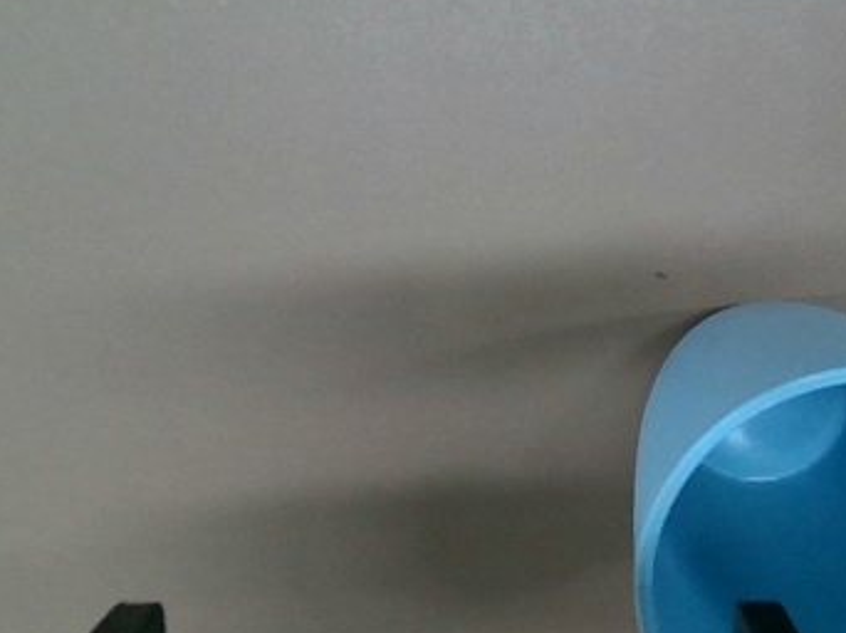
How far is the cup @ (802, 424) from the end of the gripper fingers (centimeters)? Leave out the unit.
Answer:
12.3
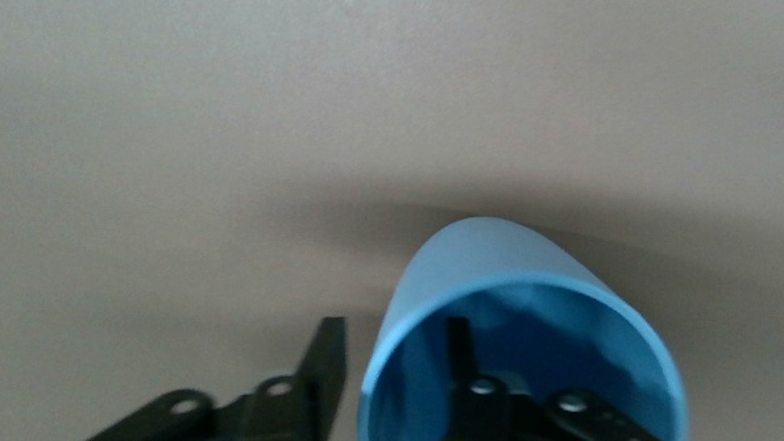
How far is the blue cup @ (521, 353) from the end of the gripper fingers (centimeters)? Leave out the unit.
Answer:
6.3
